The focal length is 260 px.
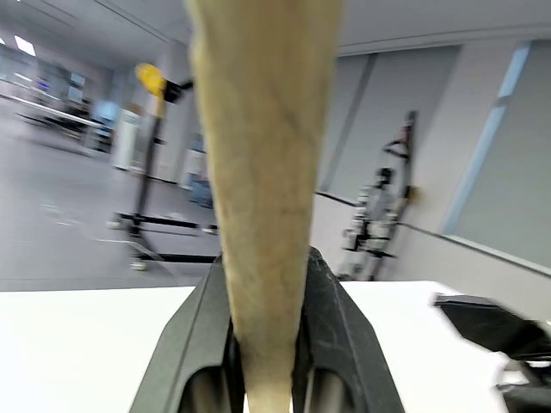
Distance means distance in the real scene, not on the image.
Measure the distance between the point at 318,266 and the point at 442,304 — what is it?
5.65 inches

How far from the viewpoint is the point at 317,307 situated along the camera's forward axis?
63 millimetres

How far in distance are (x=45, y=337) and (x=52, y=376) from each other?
60 mm

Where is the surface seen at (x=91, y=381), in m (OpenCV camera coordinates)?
(-0.188, 0.159, 0.266)

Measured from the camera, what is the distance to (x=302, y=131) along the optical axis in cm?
3.6

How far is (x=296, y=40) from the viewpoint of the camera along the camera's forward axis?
30mm

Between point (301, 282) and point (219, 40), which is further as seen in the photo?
point (301, 282)

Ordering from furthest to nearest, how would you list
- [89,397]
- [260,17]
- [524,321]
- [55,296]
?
1. [55,296]
2. [89,397]
3. [524,321]
4. [260,17]

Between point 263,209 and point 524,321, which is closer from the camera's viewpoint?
point 263,209

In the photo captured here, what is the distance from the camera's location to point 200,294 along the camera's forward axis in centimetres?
6.6

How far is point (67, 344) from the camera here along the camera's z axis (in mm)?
297

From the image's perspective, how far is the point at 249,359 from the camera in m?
0.06

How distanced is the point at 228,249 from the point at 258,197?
13 millimetres

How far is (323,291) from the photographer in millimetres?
67

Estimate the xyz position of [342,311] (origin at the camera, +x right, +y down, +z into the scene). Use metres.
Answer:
(0.016, 0.020, 0.062)

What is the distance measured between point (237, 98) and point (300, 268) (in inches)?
1.25

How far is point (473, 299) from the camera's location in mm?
172

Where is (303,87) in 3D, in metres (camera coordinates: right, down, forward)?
(0.003, -0.017, 0.033)

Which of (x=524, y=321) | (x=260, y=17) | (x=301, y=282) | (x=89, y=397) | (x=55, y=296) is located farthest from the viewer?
(x=55, y=296)

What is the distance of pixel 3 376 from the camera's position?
23.6 centimetres

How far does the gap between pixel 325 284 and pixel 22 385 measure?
1.078 feet

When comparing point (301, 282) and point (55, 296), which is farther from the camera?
point (55, 296)
